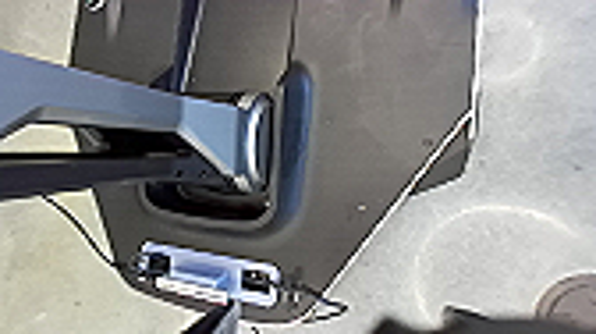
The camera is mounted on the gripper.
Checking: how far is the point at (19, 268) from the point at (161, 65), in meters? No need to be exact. Around 1.08 meters.
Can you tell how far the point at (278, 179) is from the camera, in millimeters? I'd estimate 386 millimeters.
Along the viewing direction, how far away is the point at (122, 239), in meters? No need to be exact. Maybe 0.50 meters.
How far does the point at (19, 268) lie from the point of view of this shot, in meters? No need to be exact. Somewhere near 1.10 meters.
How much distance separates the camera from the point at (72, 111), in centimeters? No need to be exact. The camera is 21 centimeters from the point at (72, 111).
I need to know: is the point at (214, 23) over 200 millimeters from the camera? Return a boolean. True
